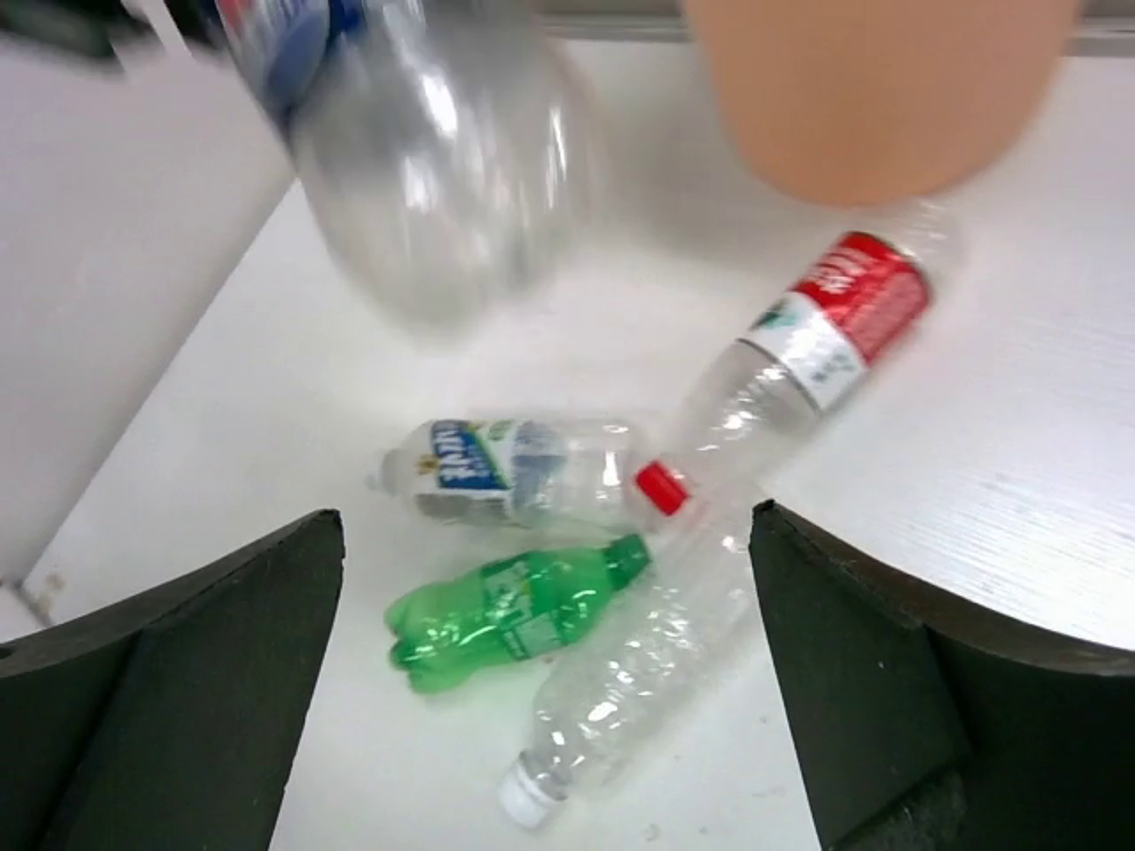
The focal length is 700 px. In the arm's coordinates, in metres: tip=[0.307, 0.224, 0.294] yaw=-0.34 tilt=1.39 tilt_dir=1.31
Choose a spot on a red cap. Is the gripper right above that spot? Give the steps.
Red cap: at (657, 479)
Going straight down, the gripper lands at: (765, 693)
Error right in the picture: about -0.037 m
Error up in the picture: about 0.110 m
Picture right, in the arm's axes = (cos(yaw), sin(yaw)) = (cos(-0.34), sin(-0.34)) = (0.943, -0.333)
Picture up, in the arm's axes = (-sin(yaw), cos(yaw)) = (0.333, 0.943)
Move = error right * picture right + error up * picture up = -0.037 * (0.943, -0.333) + 0.110 * (0.333, 0.943) = (0.002, 0.116) m
New position = tip + move = (0.307, 0.224) + (0.002, 0.116) = (0.309, 0.340) m
Distance to move = sqrt(0.002^2 + 0.116^2) = 0.116 m
Lined up (within 0.02 m)? 0.116 >= 0.02, so no
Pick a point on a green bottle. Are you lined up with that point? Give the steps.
Green bottle: at (529, 603)
Going straight down, the gripper lands at: (765, 693)
Error right in the picture: about -0.113 m
Error up in the picture: about 0.048 m
Picture right, in the arm's axes = (cos(yaw), sin(yaw)) = (cos(-0.34), sin(-0.34)) = (0.943, -0.333)
Picture up, in the arm's axes = (-sin(yaw), cos(yaw)) = (0.333, 0.943)
Move = error right * picture right + error up * picture up = -0.113 * (0.943, -0.333) + 0.048 * (0.333, 0.943) = (-0.091, 0.083) m
New position = tip + move = (0.307, 0.224) + (-0.091, 0.083) = (0.216, 0.307) m
Distance to move = sqrt((-0.091)^2 + 0.083^2) = 0.123 m
Lined up (within 0.02 m)? 0.123 >= 0.02, so no
